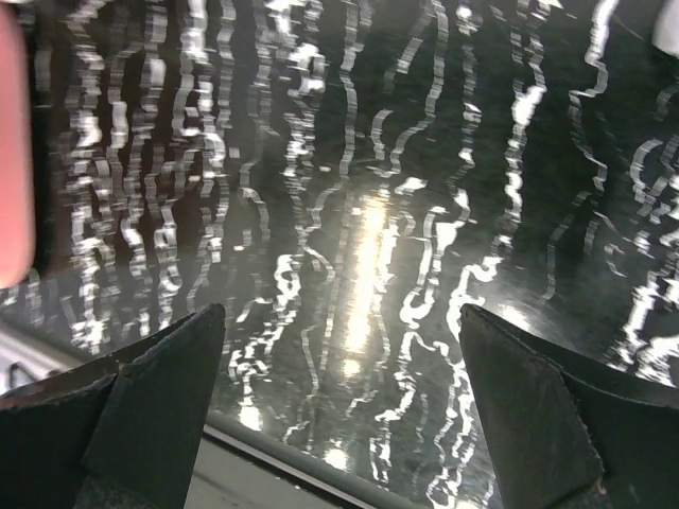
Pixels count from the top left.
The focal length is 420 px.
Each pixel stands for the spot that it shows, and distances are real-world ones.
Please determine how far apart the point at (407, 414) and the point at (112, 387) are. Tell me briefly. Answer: The distance is about 0.333m.
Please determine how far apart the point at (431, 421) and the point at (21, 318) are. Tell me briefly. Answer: The distance is about 0.620m.
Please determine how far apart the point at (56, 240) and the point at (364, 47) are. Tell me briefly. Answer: The distance is about 0.482m.
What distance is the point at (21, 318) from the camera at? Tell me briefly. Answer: Its depth is about 0.619m.
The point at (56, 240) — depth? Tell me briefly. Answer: It's about 0.556m away.
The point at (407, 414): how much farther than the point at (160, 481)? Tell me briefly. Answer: The point at (407, 414) is 0.276m farther back.
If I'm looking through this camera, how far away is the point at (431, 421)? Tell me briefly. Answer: 0.366m or so.
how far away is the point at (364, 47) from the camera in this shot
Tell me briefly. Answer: Looks like 0.345m.
